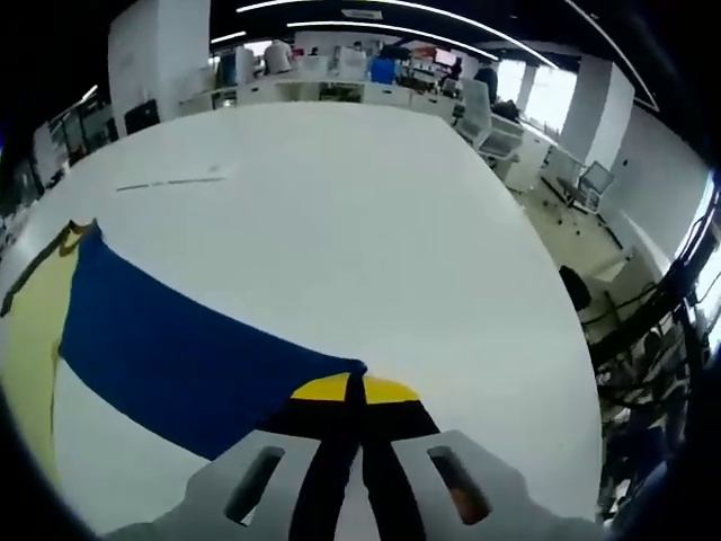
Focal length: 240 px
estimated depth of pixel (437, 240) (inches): 9.0
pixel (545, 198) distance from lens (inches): 89.2
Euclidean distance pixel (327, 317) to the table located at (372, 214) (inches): 5.0
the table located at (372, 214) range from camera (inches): 9.7
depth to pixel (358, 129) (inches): 17.8
